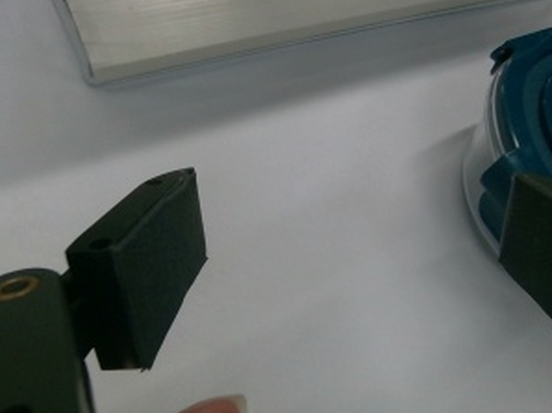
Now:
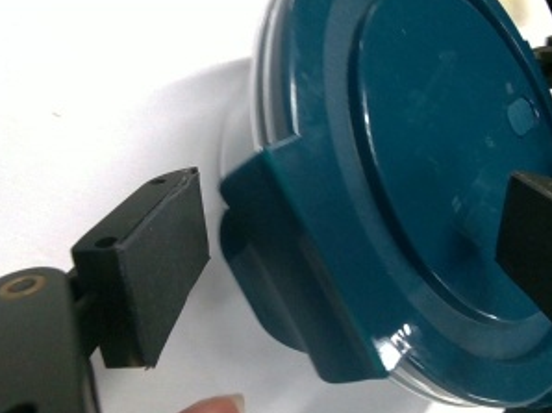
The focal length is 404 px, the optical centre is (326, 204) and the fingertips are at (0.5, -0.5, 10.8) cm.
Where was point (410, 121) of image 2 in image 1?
out of view
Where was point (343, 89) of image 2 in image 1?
[538, 125]
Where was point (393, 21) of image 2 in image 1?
out of view
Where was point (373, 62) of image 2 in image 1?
out of view
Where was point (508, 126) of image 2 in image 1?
out of view
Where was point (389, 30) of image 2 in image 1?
out of view
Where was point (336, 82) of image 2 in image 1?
[533, 123]
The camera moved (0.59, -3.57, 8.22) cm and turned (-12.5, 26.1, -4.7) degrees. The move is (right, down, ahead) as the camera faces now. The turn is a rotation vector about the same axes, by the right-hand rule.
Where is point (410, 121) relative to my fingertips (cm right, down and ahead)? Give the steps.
Same point in image 1: out of view, so can't triangulate
Depth ≈ 9.4 cm
Right of the camera = (x - centre x) × depth / focal length = (410 - 326) × 9.4 / 404 = 2.0 cm
Down from the camera = (y - centre y) × depth / focal length = (121 - 204) × 9.4 / 404 = -1.9 cm
Offset = (right, down, depth) - fingertips = (2.0, -1.9, 9.4) - (0.5, -0.5, 10.8) = (1.5, -1.4, -1.4) cm
Would closing now pinch that exact spot? no
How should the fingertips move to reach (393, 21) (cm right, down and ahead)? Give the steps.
Same point in image 1: out of view, so can't triangulate
Depth ≈ 9.9 cm
Right of the camera = (x - centre x) × depth / focal length = (393 - 326) × 9.9 / 404 = 1.6 cm
Down from the camera = (y - centre y) × depth / focal length = (21 - 204) × 9.9 / 404 = -4.5 cm
Offset = (right, down, depth) - fingertips = (1.6, -4.5, 9.9) - (0.5, -0.5, 10.8) = (1.1, -4.0, -0.9) cm
Would closing now pinch that exact spot? no
